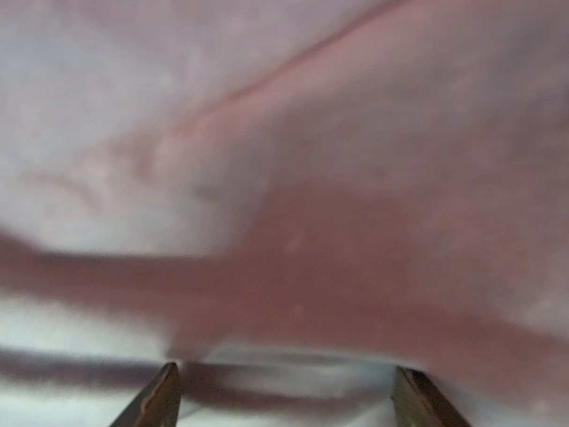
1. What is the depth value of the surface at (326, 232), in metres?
Approximately 0.089 metres.
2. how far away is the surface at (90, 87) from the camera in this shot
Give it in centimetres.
8.4 centimetres from the camera.
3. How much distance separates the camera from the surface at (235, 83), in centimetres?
The depth is 8.2 centimetres.
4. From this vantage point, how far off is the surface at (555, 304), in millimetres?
It's about 89 millimetres away.
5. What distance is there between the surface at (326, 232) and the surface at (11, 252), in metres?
My estimate is 0.096 metres.
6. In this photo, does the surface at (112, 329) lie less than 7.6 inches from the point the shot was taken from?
yes
